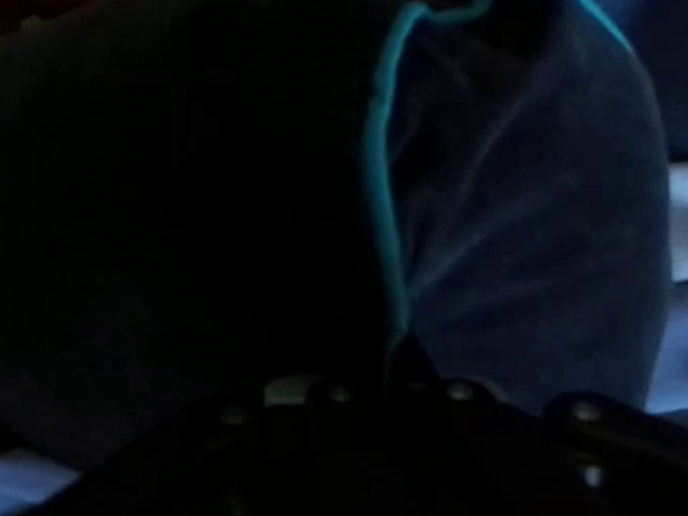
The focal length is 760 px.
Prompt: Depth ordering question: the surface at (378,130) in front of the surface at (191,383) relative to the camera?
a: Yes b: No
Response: a

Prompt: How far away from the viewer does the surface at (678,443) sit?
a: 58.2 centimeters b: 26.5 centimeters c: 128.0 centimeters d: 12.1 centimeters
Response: d

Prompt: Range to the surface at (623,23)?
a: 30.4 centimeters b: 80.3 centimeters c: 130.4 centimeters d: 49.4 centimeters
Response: a

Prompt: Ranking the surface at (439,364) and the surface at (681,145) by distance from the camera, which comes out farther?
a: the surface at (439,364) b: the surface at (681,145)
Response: b

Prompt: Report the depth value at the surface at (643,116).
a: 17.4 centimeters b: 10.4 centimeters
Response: a

